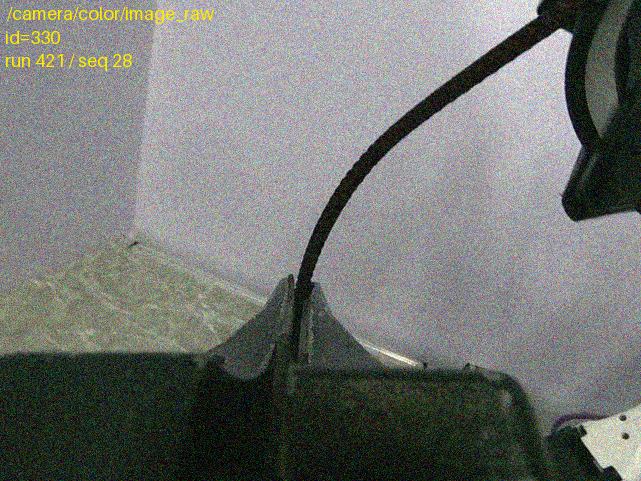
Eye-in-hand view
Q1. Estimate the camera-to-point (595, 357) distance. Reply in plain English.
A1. The camera is 67.2 cm from point (595, 357).

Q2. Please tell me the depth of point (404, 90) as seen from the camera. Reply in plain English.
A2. Close to 58.5 cm.

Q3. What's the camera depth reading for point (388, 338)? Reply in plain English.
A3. Somewhere near 75.0 cm.

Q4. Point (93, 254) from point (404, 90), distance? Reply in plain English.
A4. Close to 58.8 cm.

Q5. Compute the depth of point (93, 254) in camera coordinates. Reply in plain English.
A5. About 68.5 cm.

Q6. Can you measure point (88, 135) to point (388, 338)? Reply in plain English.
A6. Best guess: 61.6 cm.

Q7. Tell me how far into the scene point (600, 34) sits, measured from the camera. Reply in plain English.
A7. It's 16.5 cm away.

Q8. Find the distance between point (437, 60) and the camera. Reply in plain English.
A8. Depth: 55.9 cm.

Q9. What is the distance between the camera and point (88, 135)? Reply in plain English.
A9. Estimated at 59.5 cm.

